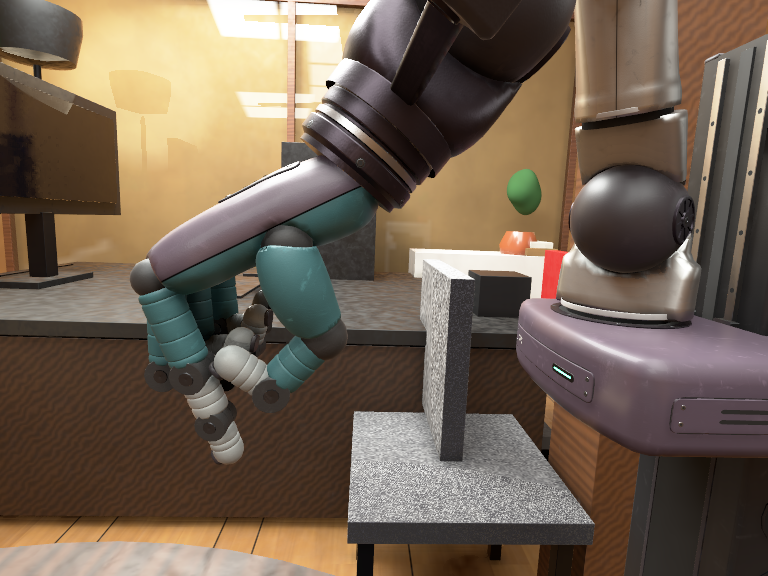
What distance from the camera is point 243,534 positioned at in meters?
1.563

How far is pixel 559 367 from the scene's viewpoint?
16.73 inches

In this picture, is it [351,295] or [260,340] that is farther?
[351,295]

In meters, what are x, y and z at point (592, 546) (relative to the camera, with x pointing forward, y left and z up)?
(1.003, -0.463, -0.575)

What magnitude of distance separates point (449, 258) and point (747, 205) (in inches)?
94.62

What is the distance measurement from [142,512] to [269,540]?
45.1 cm

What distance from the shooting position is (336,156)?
0.616ft

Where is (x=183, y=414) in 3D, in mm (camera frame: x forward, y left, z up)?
(1509, 670, -423)

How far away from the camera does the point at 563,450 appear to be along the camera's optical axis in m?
1.130

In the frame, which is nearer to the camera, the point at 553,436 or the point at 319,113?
the point at 319,113

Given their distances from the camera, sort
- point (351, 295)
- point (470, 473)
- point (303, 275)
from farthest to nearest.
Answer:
point (351, 295) > point (470, 473) > point (303, 275)

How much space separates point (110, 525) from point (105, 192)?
176.1 centimetres

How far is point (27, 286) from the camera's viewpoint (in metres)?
1.943

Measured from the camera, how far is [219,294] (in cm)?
24.5

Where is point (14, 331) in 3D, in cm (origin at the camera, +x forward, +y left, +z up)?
(142.4, 116.6, -13.7)

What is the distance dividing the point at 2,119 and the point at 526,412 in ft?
7.552

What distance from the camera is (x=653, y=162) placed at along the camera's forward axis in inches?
17.40

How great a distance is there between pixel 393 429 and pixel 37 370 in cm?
117.0

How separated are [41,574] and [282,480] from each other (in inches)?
46.56

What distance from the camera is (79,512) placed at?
1.547 metres

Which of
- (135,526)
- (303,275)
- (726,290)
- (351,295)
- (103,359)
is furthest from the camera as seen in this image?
(351,295)

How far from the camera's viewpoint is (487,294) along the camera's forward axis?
1726 millimetres

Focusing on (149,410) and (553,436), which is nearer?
(553,436)
